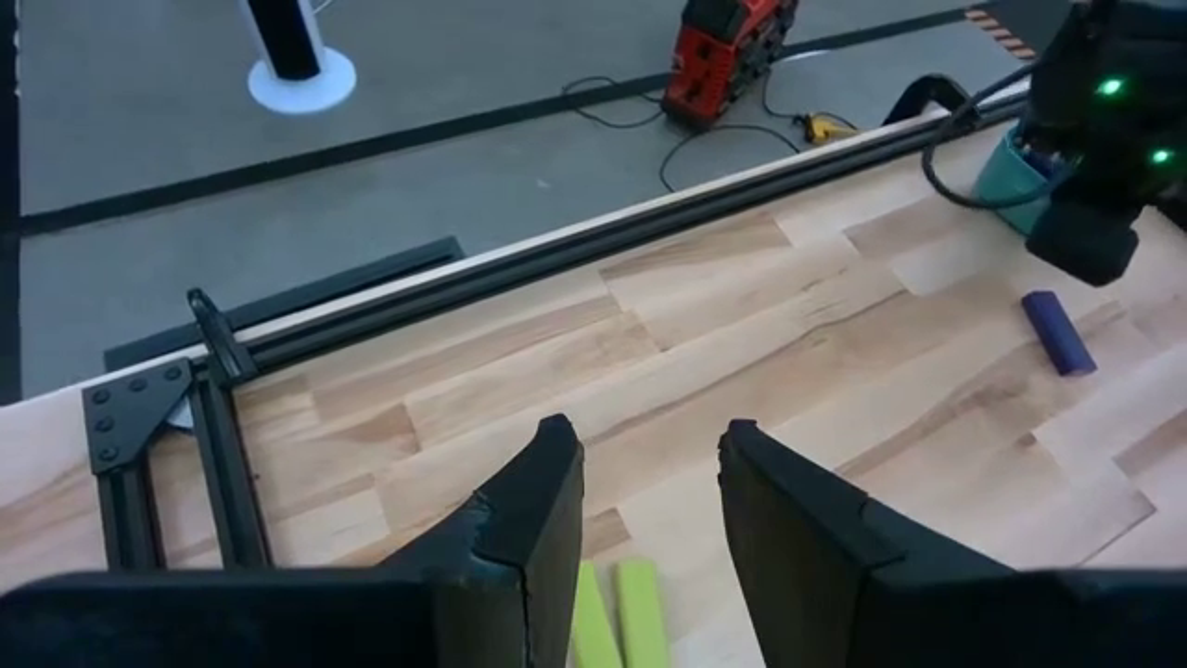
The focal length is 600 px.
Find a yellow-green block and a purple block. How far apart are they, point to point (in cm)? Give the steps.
Yellow-green block: at (637, 578), depth: about 36.4 cm
Purple block: at (1052, 325), depth: about 49.7 cm
Gap in the image plane: about 38.9 cm
Depth gap = 49.7 - 36.4 = 13.3 cm
Straight-line distance = sqrt(gap in the image plane^2 + depth gap^2) = sqrt(38.9^2 + 13.3^2) = 41.1 cm
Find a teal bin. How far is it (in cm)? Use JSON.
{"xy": [1008, 179], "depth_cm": 55.7}
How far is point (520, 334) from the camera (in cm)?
45.4
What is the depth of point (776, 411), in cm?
44.5
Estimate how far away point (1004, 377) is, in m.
0.482
